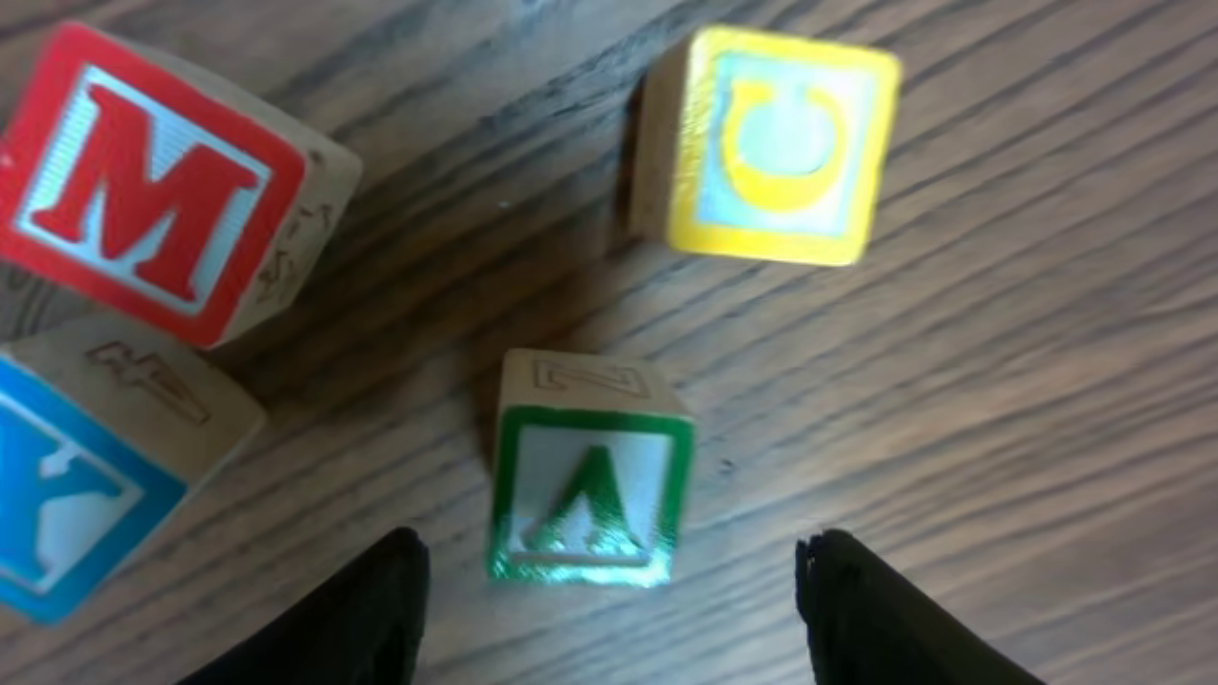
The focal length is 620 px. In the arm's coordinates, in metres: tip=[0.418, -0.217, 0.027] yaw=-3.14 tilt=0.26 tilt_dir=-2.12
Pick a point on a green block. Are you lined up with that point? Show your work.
Green block: at (587, 493)
Spot straight below the gripper: (603, 555)
Error right in the image ≈ -0.003 m
Error up in the image ≈ 0.011 m
Image right, in the arm's axes = (cos(yaw), sin(yaw)) = (cos(-3.14), sin(-3.14)) = (-1.000, -0.002)
Image up, in the arm's axes = (-sin(yaw), cos(yaw)) = (0.002, -1.000)
Move = error right · image right + error up · image up = -0.003 · (-1.000, -0.002) + 0.011 · (0.002, -1.000) = (0.003, -0.011) m
Target = tip + move = (0.418, -0.217) + (0.003, -0.011) = (0.421, -0.228) m
Distance to move = √(0.003² + (-0.011)²) = 0.011 m
Lined up (within 0.02 m)? 0.011 < 0.02, so yes
